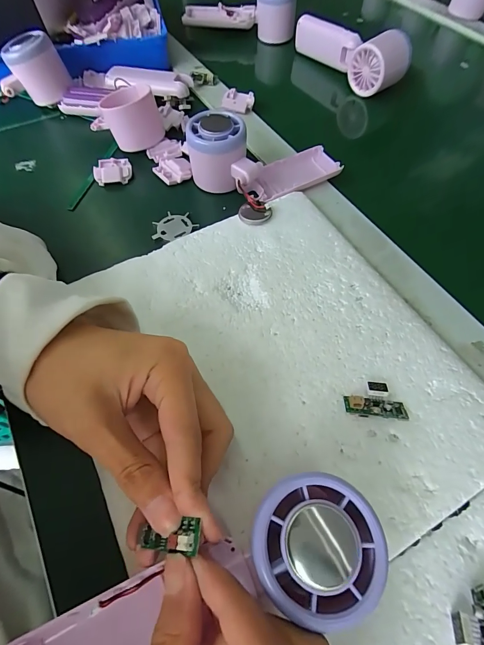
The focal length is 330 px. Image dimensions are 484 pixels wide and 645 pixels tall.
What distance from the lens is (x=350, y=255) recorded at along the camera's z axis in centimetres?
27.8

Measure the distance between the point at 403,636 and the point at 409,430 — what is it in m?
0.10

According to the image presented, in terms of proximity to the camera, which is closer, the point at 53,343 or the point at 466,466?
the point at 53,343

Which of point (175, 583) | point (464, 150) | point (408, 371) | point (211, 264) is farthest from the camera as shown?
point (464, 150)

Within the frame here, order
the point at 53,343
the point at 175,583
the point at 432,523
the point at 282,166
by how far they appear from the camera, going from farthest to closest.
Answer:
1. the point at 282,166
2. the point at 432,523
3. the point at 53,343
4. the point at 175,583

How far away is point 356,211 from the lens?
0.31m

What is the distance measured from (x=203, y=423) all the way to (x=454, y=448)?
6.16 inches

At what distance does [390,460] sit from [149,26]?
22.33 inches

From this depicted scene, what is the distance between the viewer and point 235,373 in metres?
0.23

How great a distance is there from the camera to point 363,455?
0.20 meters

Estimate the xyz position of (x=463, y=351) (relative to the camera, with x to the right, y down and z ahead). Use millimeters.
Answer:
(168, 22, 248)

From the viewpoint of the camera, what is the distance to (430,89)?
2.079 ft

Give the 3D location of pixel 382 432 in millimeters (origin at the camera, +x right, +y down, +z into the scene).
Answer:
(90, 71, 210)

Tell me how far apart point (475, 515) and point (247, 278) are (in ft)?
0.70

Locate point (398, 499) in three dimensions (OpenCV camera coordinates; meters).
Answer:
(0.092, 0.104, 0.192)

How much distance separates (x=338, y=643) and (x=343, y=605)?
0.06 meters

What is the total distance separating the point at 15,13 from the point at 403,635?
64.4 cm

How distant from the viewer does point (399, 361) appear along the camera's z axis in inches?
9.12

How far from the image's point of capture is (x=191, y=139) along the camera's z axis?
0.29 metres

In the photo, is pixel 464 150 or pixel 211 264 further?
pixel 464 150

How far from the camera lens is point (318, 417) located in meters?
0.21

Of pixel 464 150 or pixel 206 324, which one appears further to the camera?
pixel 464 150

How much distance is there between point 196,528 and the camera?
0.470 ft
